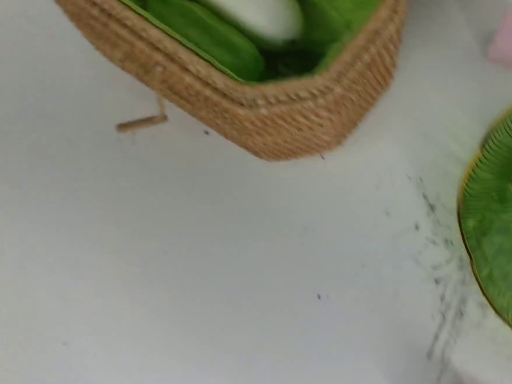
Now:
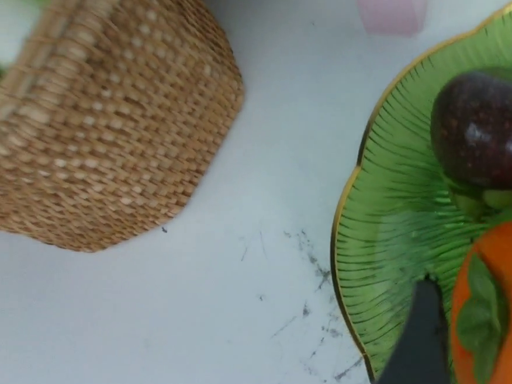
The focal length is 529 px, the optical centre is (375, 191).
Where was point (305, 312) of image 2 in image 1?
[416, 228]
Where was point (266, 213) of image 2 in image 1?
[395, 161]
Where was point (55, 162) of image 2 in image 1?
[326, 114]
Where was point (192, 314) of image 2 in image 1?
[339, 216]
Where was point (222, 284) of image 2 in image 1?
[361, 201]
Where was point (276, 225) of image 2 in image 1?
[402, 171]
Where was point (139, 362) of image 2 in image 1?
[300, 240]
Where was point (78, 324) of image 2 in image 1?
[255, 208]
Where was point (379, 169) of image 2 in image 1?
[489, 154]
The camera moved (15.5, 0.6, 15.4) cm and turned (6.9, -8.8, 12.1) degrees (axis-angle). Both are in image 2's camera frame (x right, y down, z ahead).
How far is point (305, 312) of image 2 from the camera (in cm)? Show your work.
Match in image 1: (416, 228)
Lens distortion: small
Corrected for the turn = (416, 228) rotated by (-6.9, 8.8, -12.1) degrees = (514, 276)
Disparity in x = 514 - 305 = 209 px
Pixels from centre = 514 - 375 = 139 px
Depth = (focal length · move right - pixels from centre · move ahead) / disparity = (529 · 15.5 - 139 · 15.4) / 209 = (8199.5 - 2140.6) / 209 = 6058.9 / 209 = 29.0 cm
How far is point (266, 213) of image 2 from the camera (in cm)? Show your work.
Match in image 1: (395, 161)
Lens distortion: small
Corrected for the turn = (395, 161) rotated by (-6.9, 8.8, -12.1) degrees = (477, 212)
Disparity in x = 477 - 266 = 211 px
Pixels from centre = 477 - 375 = 102 px
Depth = (focal length · move right - pixels from centre · move ahead) / disparity = (529 · 15.5 - 102 · 15.4) / 211 = (8199.5 - 1570.8) / 211 = 6628.7 / 211 = 31.4 cm
